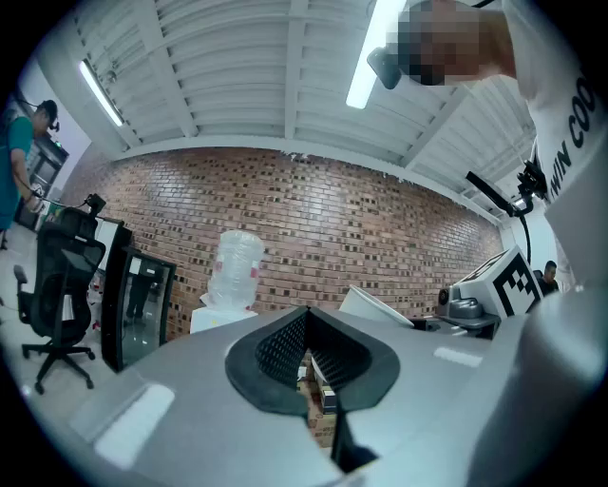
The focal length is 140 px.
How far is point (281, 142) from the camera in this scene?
1.472 meters

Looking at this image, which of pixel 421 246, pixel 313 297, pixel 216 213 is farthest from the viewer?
pixel 421 246

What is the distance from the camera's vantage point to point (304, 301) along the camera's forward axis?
1.008 metres

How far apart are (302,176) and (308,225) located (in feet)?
1.751

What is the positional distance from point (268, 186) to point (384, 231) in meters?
1.165

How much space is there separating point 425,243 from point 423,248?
0.236 ft

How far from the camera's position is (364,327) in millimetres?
74

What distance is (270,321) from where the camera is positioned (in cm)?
8.2

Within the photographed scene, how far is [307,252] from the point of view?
112.0cm

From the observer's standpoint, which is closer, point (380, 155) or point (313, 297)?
point (313, 297)

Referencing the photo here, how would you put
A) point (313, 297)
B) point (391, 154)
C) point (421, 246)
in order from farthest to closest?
1. point (391, 154)
2. point (421, 246)
3. point (313, 297)

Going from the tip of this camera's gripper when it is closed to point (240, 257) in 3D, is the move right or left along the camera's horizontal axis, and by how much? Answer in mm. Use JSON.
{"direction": "left", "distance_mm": 344}

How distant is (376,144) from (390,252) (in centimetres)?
144.5

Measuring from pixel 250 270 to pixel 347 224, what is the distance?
0.882 metres

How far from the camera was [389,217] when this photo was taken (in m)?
1.318

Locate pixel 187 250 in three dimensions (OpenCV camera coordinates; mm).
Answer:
(-992, 84, 1005)

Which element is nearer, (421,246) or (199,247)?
(199,247)

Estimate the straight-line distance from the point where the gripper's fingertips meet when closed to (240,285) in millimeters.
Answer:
689

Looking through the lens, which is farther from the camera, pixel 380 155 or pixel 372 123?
pixel 380 155

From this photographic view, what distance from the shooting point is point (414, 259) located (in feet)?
3.981

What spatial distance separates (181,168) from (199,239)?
986 mm

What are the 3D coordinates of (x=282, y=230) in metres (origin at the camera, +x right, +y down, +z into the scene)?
(-0.188, -0.082, 1.151)

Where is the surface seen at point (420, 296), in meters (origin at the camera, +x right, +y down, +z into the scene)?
(1.094, 0.532, 1.108)

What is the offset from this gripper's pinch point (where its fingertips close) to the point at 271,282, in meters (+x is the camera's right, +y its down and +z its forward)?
(-0.263, 0.259, 0.910)

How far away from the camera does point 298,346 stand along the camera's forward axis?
0.091 m

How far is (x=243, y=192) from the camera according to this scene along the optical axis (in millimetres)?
1218

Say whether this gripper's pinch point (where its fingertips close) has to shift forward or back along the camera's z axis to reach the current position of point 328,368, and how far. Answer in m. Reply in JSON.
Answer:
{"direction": "back", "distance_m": 0.031}
